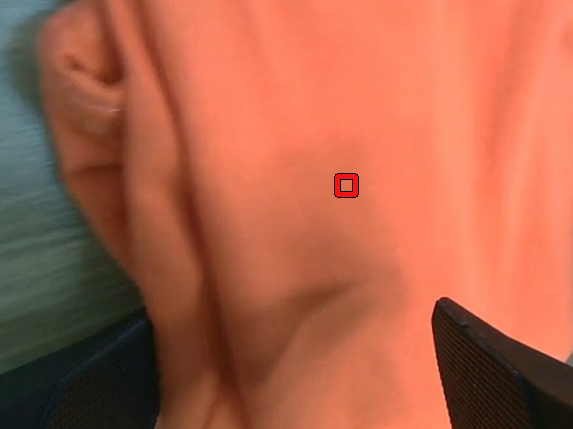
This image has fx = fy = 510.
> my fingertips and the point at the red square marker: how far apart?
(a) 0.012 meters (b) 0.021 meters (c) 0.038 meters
(c) 0.038 meters
